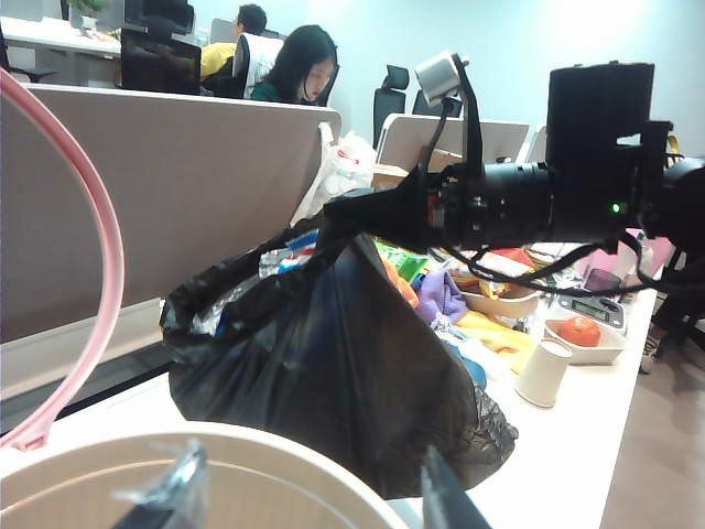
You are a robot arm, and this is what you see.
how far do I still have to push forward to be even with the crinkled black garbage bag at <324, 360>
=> 24.6 cm
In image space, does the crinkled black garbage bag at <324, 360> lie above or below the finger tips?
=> above
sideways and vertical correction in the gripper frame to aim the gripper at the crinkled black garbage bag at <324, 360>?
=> left by 2.3 cm; down by 17.9 cm
